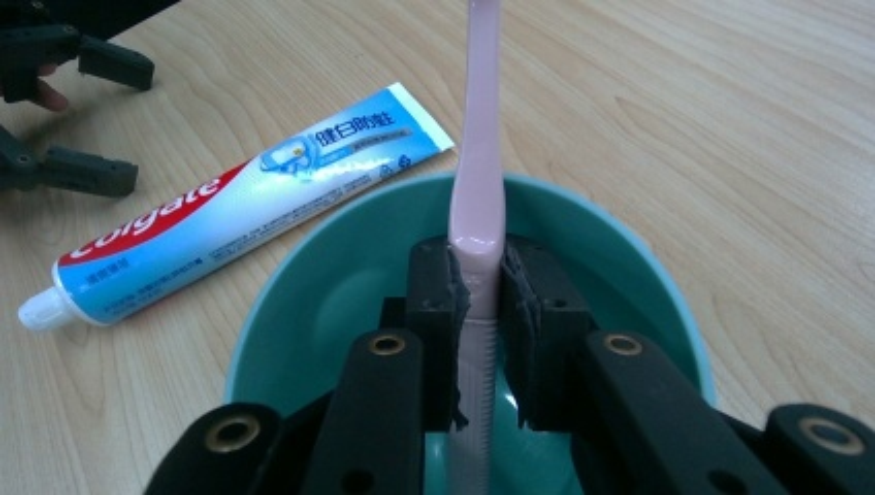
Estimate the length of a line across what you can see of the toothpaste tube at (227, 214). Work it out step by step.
Physical span ≈ 3.7 cm
Edges: (210, 181), (246, 251)
Span in pixels = sqrt((246 - 210)^2 + (251 - 181)^2) = 79 px
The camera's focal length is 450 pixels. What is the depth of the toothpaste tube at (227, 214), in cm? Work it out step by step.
Depth = focal length * physical span / span in pixels = 450 * 3.7 / 79 = 21.1 cm
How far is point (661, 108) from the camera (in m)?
0.226
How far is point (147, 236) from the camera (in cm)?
20.0
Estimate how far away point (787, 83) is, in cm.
22.0
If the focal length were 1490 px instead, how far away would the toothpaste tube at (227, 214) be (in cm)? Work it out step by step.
Depth = focal length * physical span / span in pixels = 1490 * 3.7 / 79 = 69.8 cm
